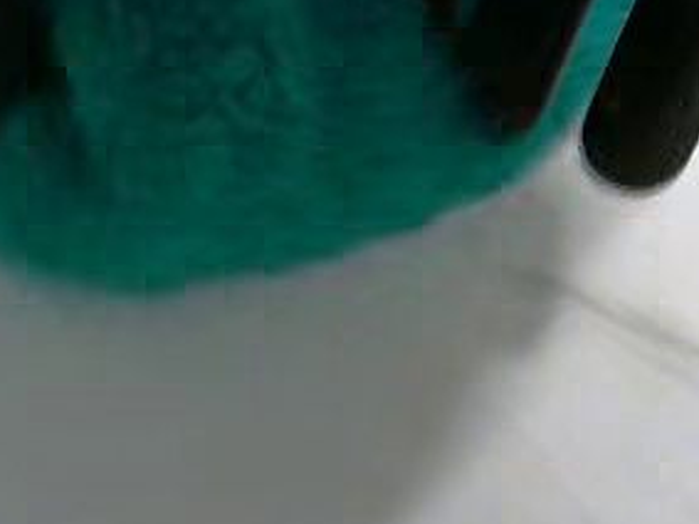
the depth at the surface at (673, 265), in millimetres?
roughly 177 mm

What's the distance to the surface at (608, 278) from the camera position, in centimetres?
roughly 16.5 cm

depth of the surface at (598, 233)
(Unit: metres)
roughly 0.170 m

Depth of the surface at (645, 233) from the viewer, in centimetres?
roughly 17.9 cm

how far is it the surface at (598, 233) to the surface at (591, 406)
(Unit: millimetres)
roughly 39 mm

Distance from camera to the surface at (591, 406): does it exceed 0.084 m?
yes

